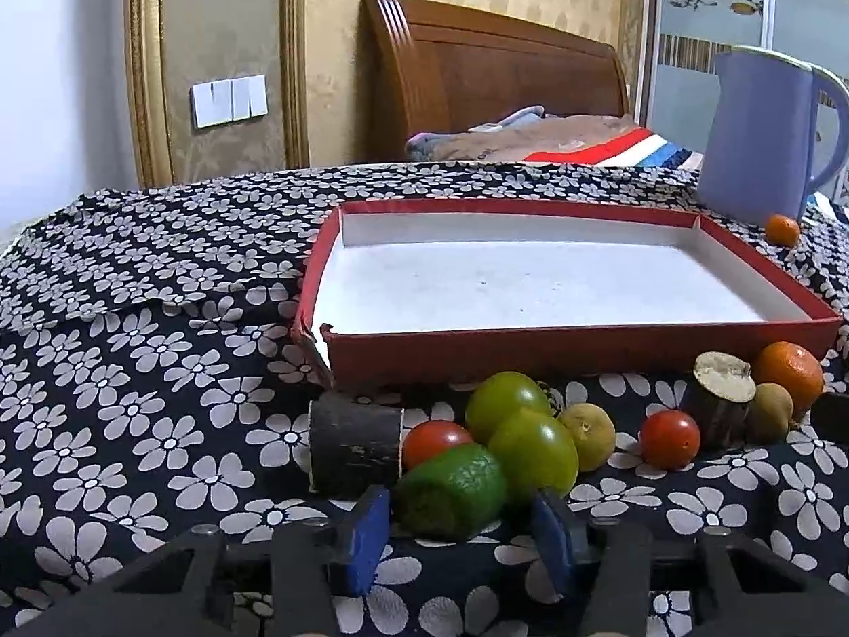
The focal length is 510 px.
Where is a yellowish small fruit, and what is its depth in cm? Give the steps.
Pixel: (592, 431)
Edge pixels: (578, 403), (603, 463)
Size in the image = √((603 - 578)² + (463 - 403)²) = 65 px
Actual size ≈ 2.6 cm
Depth = focal length × actual size / size in the image = 510 × 2.6 / 65 = 20.4 cm
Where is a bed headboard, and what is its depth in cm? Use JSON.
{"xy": [452, 69], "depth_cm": 126.9}
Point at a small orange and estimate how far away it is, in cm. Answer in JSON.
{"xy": [784, 363], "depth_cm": 23.0}
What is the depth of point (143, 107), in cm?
68.4
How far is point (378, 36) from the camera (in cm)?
105.4
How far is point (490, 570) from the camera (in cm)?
14.5
